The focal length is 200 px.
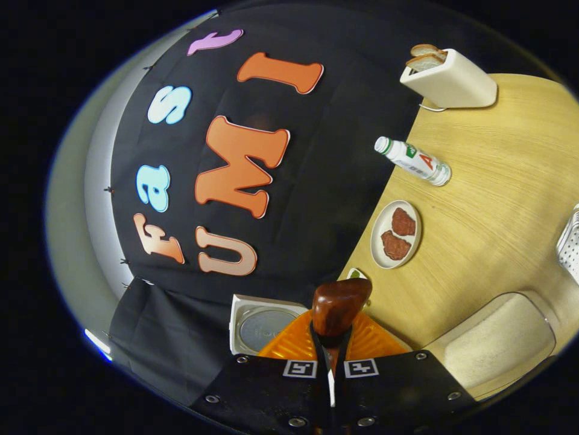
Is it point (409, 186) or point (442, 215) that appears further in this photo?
point (409, 186)

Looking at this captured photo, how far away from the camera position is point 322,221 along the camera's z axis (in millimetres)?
768

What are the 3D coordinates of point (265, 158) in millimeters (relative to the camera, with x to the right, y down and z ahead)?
(-90, -233, 646)

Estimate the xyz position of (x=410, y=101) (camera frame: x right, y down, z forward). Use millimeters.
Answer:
(435, -528, 502)

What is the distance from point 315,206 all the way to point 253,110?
47.6cm

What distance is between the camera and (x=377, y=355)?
2.42 inches

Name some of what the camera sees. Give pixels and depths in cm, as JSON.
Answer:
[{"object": "dark wooden spoon", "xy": [335, 308], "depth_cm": 8.1}, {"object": "small bottle", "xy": [414, 162], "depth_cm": 29.8}]

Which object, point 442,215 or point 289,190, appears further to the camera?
point 289,190

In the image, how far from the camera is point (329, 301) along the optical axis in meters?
0.081

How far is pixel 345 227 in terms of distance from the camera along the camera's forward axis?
77.9 centimetres

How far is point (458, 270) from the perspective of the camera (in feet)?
0.788

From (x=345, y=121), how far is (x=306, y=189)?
1.045 feet

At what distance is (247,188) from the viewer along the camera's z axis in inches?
27.62

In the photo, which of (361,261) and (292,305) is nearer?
(292,305)

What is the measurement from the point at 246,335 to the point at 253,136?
67.8 cm

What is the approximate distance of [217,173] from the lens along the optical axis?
668 mm

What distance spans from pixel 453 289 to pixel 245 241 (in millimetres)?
761

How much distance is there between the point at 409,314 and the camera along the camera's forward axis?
1.072 ft
